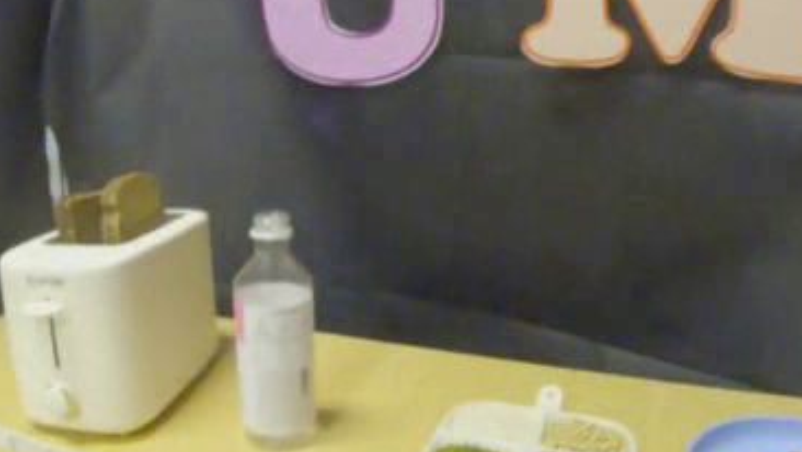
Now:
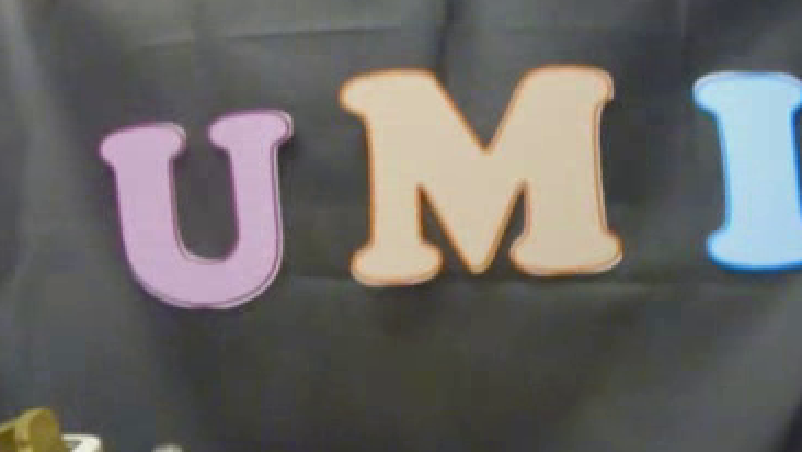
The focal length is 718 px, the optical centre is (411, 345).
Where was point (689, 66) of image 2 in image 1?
out of view
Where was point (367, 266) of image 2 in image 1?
[541, 44]
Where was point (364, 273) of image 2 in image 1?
[538, 51]
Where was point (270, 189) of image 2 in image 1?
out of view
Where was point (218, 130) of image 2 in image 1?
out of view
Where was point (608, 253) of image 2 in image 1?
out of view
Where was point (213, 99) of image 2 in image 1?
out of view
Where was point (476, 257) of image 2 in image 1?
[671, 47]
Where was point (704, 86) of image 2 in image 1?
out of view
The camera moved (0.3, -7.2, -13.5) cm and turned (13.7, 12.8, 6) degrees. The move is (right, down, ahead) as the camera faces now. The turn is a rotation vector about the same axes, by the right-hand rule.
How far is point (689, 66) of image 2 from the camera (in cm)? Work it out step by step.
Match in image 1: out of view, so can't triangulate
Estimated depth ≈ 87.3 cm
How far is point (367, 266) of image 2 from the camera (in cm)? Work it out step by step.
Match in image 1: (541, 44)
Lens distortion: too large to triangulate
Estimated depth ≈ 94.0 cm
